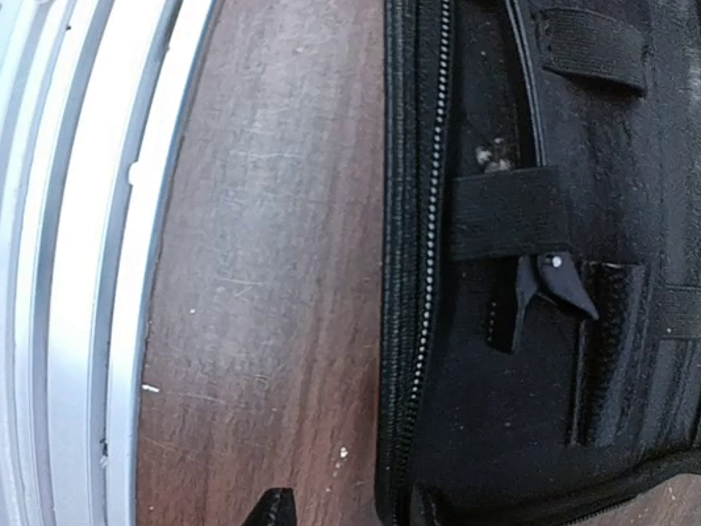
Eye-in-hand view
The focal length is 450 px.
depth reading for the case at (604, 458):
123 millimetres
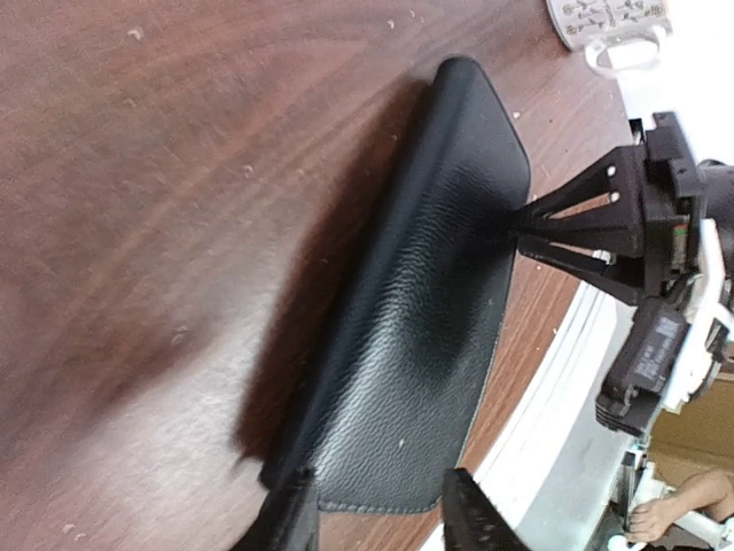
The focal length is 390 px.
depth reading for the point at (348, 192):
168 millimetres
